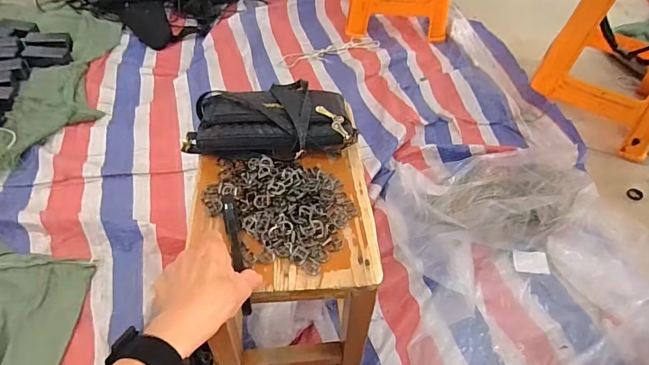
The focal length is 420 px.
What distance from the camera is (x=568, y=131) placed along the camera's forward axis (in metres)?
1.200

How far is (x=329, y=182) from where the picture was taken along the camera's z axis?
553 mm

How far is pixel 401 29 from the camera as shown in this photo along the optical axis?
159.8 cm

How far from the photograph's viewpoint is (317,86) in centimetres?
134.7

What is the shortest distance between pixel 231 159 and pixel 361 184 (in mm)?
182

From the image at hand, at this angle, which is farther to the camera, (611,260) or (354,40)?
(354,40)

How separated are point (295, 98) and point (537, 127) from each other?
3.124 feet

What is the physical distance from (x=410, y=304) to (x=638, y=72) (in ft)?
4.067

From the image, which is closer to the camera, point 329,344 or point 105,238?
point 329,344

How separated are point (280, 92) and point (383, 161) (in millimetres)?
554

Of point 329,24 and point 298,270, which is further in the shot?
point 329,24

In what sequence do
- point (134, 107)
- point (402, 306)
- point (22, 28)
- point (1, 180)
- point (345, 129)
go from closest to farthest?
point (345, 129), point (402, 306), point (1, 180), point (134, 107), point (22, 28)

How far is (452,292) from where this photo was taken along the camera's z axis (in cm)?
85.6

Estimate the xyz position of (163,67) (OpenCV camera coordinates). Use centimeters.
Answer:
(-52.5, -37.5, 136.5)

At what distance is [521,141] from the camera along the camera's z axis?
121.9cm

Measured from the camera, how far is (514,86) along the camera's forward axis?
4.299 ft

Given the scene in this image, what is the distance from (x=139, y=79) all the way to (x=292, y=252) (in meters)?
1.088

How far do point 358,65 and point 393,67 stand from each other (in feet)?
0.435

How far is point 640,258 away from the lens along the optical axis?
0.917 m

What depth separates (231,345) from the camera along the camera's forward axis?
580 mm

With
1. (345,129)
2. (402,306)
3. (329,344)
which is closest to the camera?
(345,129)

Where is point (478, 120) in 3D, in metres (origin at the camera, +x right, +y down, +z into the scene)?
(0.472, -0.189, 1.285)

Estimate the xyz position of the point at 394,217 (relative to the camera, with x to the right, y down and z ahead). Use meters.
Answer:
(0.157, 0.079, 0.944)
